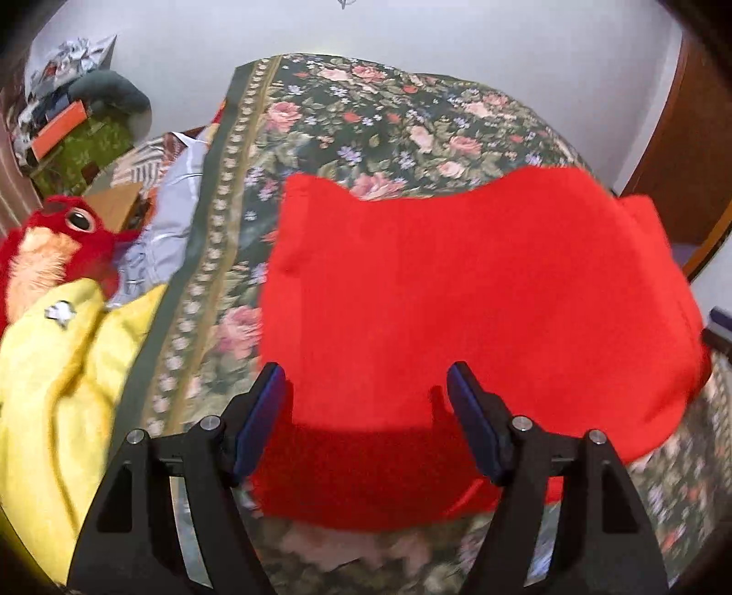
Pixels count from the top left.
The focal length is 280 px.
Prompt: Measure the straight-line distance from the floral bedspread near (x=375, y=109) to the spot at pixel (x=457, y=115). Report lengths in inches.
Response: 6.2

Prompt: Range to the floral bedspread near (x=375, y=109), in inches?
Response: 13.1

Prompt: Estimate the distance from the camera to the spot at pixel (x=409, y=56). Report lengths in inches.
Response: 34.5

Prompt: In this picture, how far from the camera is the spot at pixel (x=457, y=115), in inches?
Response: 15.3

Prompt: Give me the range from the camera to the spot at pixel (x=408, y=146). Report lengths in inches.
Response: 13.4

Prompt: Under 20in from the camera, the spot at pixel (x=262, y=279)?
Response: Yes.

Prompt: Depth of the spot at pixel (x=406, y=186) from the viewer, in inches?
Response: 12.3

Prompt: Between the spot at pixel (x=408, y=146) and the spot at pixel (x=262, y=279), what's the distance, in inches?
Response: 10.3

